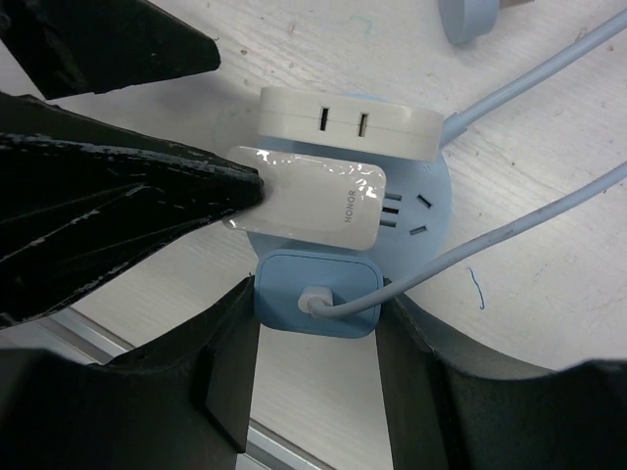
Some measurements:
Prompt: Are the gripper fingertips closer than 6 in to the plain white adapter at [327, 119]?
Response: Yes

